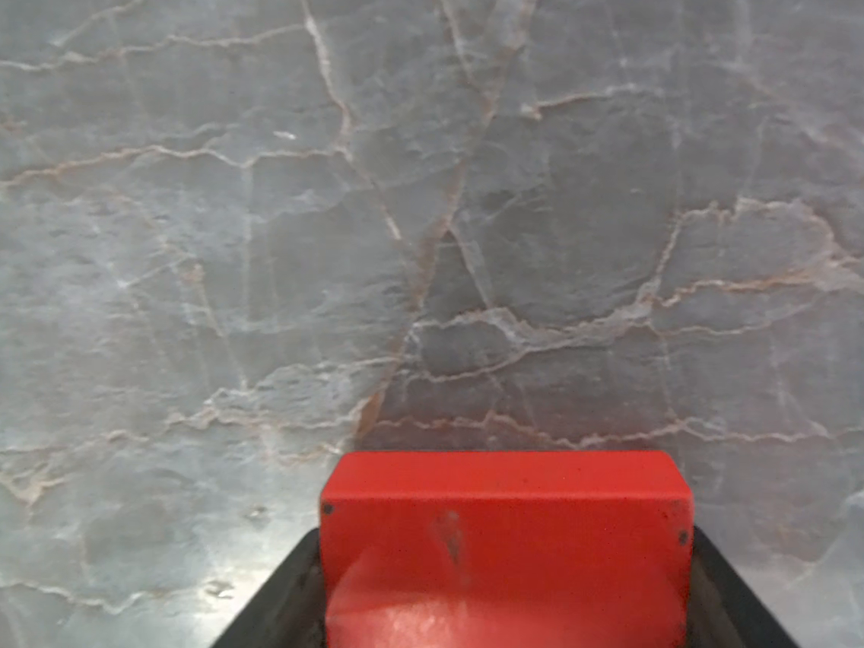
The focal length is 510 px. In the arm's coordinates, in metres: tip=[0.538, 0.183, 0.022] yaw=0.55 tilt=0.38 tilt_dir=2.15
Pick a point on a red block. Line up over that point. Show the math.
Red block: pixel (507, 556)
Where the gripper would land: (511, 569)
Offset right in the picture ≈ -0.001 m
Offset up in the picture ≈ 0.010 m
Picture right, in the arm's axes = (cos(yaw), sin(yaw)) = (cos(0.55), sin(0.55)) = (0.853, 0.523)
Picture up, in the arm's axes = (-sin(yaw), cos(yaw)) = (-0.523, 0.853)
Move = offset right · picture right + offset up · picture up = -0.001 · (0.853, 0.523) + 0.010 · (-0.523, 0.853) = (-0.006, 0.008) m
Target = tip + move = (0.538, 0.183) + (-0.006, 0.008) = (0.532, 0.191) m
Length of the move = √((-0.006)² + 0.008²) = 0.010 m
Lined up before moving (within 0.02 m)? 0.010 < 0.02, so yes
